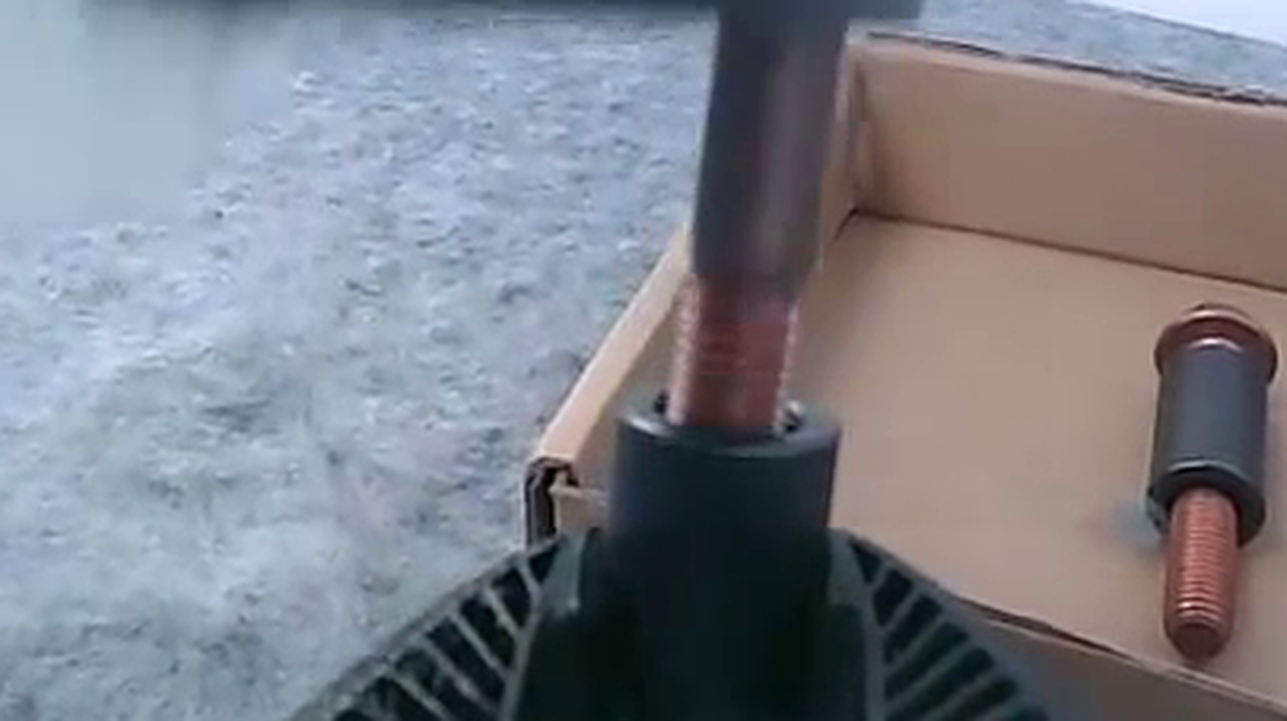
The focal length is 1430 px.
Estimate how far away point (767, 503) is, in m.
0.109
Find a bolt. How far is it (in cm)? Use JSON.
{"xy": [1215, 360], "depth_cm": 25.7}
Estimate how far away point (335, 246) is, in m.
0.298
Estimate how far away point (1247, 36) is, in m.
0.433
